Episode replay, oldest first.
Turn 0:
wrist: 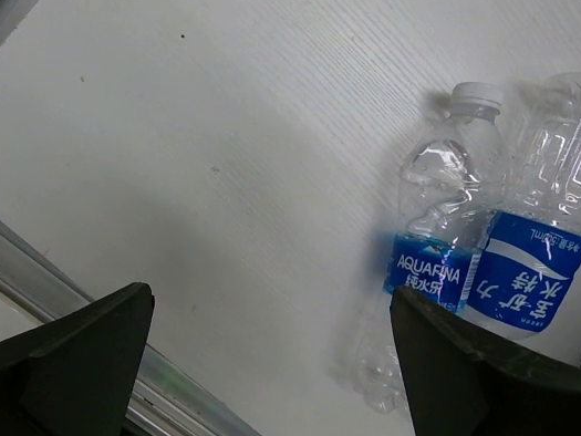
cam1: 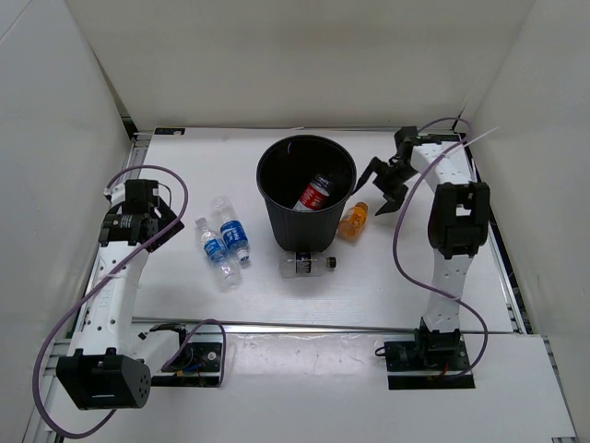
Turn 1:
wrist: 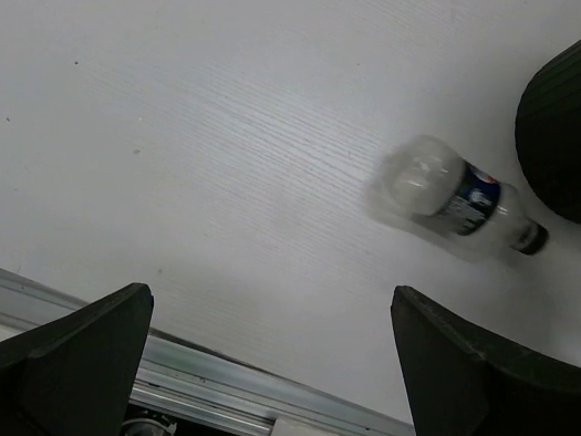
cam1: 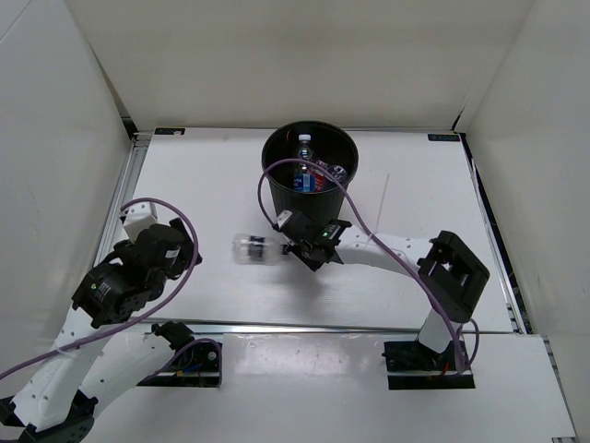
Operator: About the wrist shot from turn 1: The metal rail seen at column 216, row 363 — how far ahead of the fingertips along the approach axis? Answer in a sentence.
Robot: The remaining forward travel before the fingers are even with the metal rail seen at column 216, row 363 is 0.081 m.
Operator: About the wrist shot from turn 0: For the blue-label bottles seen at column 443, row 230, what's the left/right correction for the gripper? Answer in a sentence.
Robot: The left-right offset of the blue-label bottles seen at column 443, row 230 with respect to the end effector is 0.122 m to the right.
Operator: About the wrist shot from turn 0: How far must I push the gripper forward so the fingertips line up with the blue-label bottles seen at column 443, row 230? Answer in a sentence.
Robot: In the gripper's forward direction, the gap from the tips to the blue-label bottles seen at column 443, row 230 measures 0.132 m.
